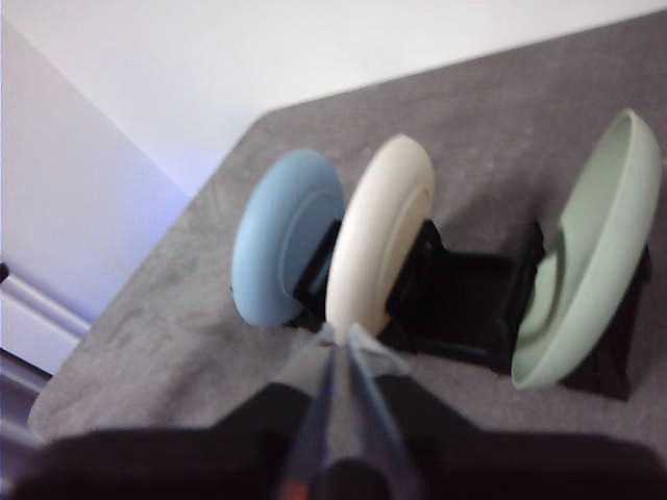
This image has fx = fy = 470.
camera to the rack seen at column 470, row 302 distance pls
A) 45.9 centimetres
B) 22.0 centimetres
A

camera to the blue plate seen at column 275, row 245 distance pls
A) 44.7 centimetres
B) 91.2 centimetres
A

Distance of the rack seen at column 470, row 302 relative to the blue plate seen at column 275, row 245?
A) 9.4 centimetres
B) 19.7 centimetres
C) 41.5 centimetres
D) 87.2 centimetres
B

